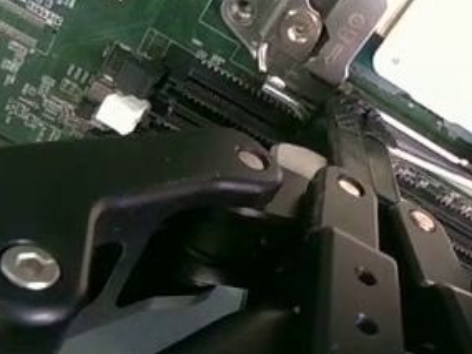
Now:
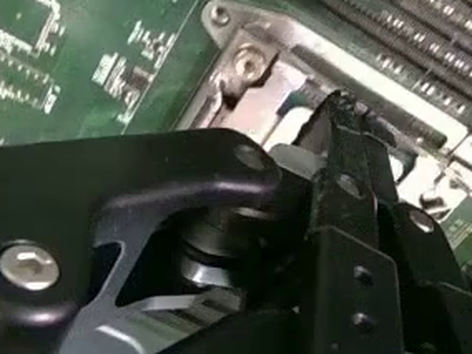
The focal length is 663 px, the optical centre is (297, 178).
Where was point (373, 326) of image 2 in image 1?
on the gripper
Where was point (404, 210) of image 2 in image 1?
on the gripper
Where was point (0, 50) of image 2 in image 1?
out of view
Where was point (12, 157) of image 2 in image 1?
on the gripper
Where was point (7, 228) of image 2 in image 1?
on the gripper
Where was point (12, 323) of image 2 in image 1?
on the gripper
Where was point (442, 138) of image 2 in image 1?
out of view
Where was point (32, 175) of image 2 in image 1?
on the gripper
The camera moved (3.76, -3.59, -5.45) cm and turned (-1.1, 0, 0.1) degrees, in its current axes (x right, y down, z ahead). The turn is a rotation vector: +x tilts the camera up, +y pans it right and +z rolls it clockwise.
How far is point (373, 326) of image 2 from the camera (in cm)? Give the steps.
Same point in image 1: it moves with the camera, so can't triangulate
Depth ≈ 8.2 cm
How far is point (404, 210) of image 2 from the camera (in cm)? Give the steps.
Same point in image 1: it moves with the camera, so can't triangulate
Depth ≈ 12.5 cm
